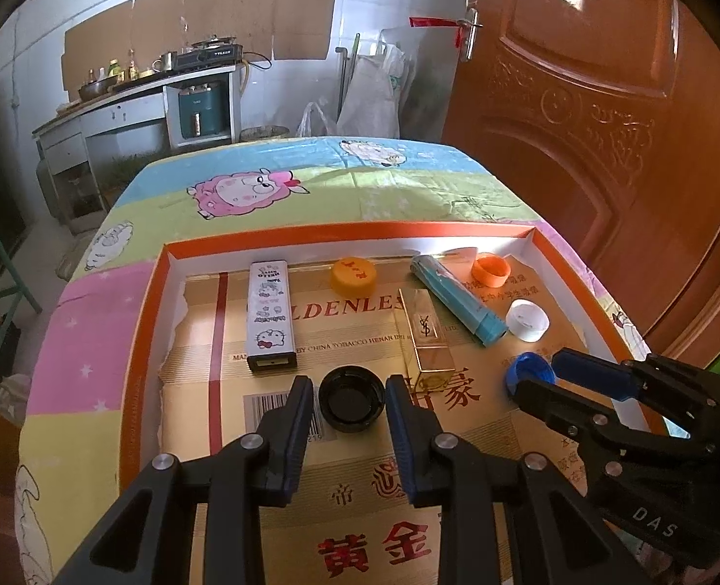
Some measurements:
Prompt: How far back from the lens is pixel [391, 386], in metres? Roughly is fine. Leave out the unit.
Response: 0.11

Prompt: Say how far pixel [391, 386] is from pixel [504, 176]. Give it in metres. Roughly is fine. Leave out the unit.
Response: 0.75

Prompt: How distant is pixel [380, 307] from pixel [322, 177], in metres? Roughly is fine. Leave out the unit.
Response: 0.19

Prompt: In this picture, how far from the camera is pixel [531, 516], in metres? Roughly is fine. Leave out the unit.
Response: 0.05

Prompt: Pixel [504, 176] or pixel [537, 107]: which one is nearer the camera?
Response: pixel [537, 107]

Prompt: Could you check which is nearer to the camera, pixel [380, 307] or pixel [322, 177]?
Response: pixel [380, 307]

